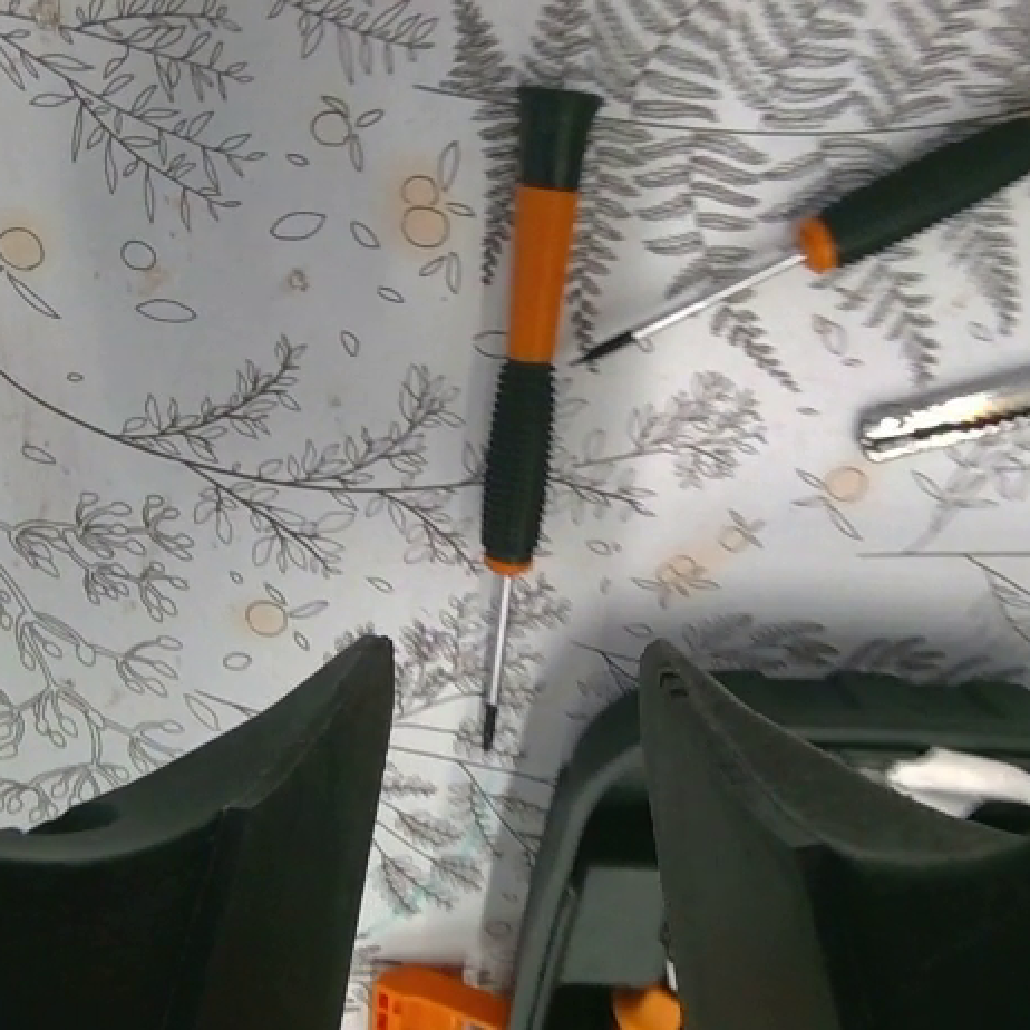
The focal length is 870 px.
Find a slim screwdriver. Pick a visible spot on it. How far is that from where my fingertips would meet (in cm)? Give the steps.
Where the fingertips would meet: at (511, 656), depth ≈ 14.9 cm
Slim screwdriver: at (970, 168), depth ≈ 15.8 cm
Forward = object depth − fingertip depth = 15.8 − 14.9 = 0.9 cm
Right of the fingertips ≈ 8.4 cm
Down from the fingertips ≈ -8.9 cm
Straight-line distance = √(forward² + right² + down²) = √(0.9² + 8.4² + (-8.9)²) = 12.3 cm
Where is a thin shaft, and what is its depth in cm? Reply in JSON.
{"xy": [507, 580], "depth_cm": 19.3}
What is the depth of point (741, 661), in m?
0.209
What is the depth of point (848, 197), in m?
0.163
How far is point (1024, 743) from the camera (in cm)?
18.3
